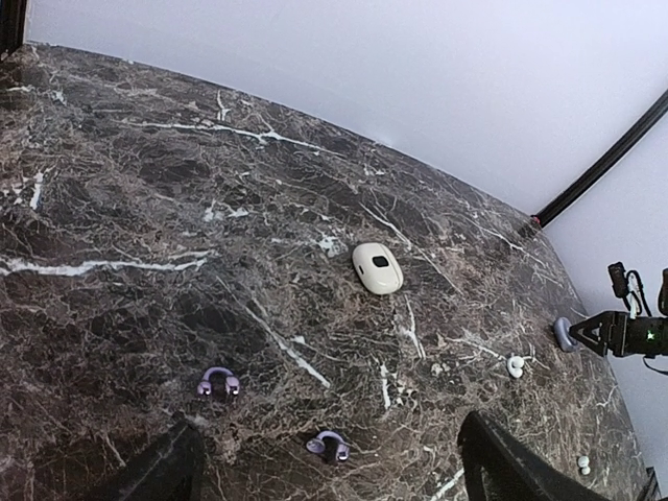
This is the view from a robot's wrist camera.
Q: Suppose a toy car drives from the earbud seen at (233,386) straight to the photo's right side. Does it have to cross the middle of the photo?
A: yes
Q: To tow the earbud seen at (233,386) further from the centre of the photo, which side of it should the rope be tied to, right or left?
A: left
